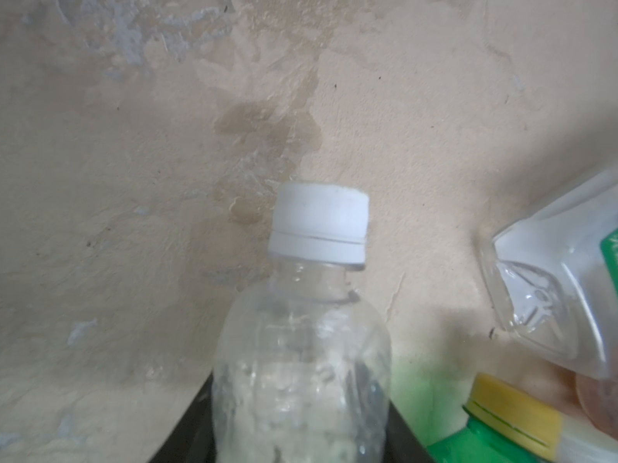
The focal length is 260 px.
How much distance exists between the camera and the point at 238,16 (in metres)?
0.110

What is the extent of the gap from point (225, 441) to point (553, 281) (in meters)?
0.142

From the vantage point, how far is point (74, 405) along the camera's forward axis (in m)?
0.100

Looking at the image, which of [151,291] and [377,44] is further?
[377,44]

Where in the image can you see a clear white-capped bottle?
[306, 352]

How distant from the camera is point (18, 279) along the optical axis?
9.3 centimetres

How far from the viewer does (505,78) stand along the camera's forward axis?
15.0cm

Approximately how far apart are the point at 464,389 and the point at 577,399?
85mm

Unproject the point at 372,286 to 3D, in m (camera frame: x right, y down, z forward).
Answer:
(0.031, 0.026, 0.134)

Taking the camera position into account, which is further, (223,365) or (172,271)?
(172,271)

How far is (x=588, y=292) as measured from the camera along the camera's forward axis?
0.117m

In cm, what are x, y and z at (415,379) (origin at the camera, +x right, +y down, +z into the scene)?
(5.5, 7.3, 14.4)

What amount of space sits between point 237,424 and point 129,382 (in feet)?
0.236

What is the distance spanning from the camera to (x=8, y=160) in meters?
0.090

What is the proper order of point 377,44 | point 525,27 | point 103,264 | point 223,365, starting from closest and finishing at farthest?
point 223,365 < point 103,264 < point 377,44 < point 525,27

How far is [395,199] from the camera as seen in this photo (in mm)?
135

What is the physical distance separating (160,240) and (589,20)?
0.871ft

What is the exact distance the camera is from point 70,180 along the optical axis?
0.315 ft
